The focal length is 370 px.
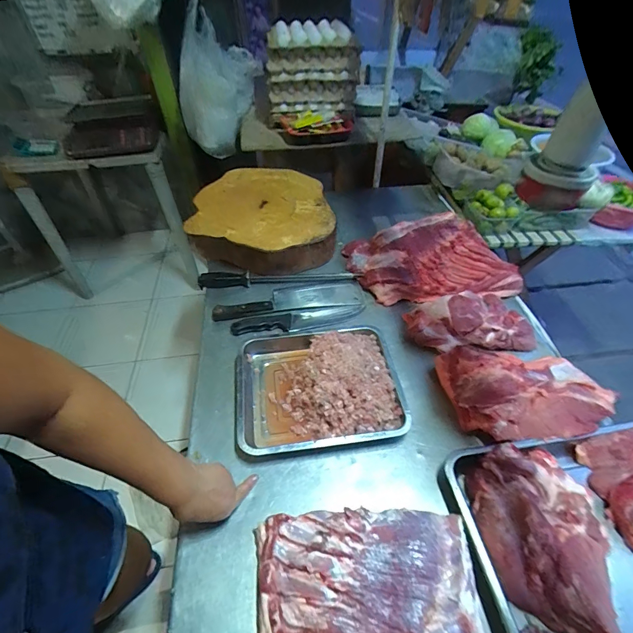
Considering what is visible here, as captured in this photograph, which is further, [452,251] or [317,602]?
[452,251]

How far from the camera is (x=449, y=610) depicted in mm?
458

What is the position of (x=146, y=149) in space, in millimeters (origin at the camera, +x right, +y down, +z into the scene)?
(-624, -613, 1347)

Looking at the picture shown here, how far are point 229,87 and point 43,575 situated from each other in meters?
1.261

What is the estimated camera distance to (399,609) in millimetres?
461

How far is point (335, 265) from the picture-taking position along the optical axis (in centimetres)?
100.2

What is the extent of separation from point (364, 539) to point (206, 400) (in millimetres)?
375

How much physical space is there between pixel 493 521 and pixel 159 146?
1.682m

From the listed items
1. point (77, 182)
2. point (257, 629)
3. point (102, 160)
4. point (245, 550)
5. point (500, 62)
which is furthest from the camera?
point (77, 182)

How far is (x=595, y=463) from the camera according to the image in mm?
603

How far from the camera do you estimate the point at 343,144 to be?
1.222 m

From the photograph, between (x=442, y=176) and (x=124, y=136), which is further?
(x=124, y=136)

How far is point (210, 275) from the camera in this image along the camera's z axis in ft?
3.044

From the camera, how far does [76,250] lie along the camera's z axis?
2.113 metres

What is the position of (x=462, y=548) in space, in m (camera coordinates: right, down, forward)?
(0.201, 0.318, 0.503)

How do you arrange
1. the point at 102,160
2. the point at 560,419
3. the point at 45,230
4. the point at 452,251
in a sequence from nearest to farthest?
the point at 560,419 → the point at 452,251 → the point at 102,160 → the point at 45,230

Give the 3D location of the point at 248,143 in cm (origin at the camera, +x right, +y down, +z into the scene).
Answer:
(-22.1, -56.3, 119.2)

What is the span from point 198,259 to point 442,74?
4.772ft

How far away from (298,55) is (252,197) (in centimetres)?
50.9

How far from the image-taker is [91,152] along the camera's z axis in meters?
1.359

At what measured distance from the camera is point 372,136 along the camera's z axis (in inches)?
47.14

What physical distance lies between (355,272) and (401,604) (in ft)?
2.271

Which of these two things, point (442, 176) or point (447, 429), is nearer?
point (447, 429)
